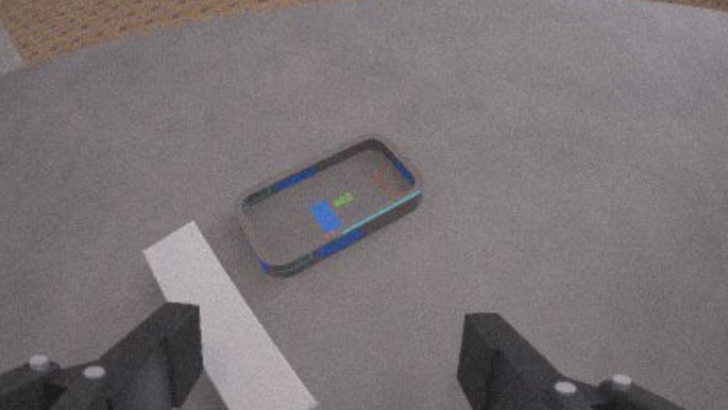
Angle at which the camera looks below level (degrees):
54 degrees
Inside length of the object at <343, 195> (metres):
0.081 m
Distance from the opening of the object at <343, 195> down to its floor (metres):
0.008 m
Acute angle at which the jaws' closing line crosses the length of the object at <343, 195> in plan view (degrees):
32 degrees
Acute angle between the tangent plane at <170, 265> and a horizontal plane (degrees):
0 degrees
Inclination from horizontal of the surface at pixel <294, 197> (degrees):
1 degree
